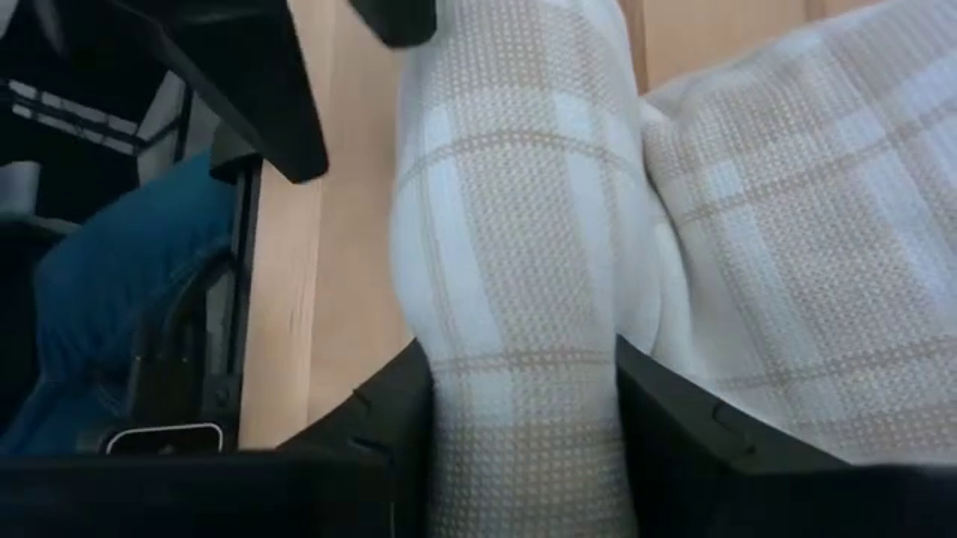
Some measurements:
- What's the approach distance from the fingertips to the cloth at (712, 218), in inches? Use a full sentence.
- Only counting the approach direction, the cloth at (712, 218) is forward of the fingertip plane by 1.8 inches.
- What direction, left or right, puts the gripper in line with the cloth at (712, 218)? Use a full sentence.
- For alignment with the cloth at (712, 218), the direction of travel is right.
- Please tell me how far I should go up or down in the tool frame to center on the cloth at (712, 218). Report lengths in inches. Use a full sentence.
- In the gripper's own frame, the cloth at (712, 218)'s up/down displacement from the approach line is 0.8 inches up.
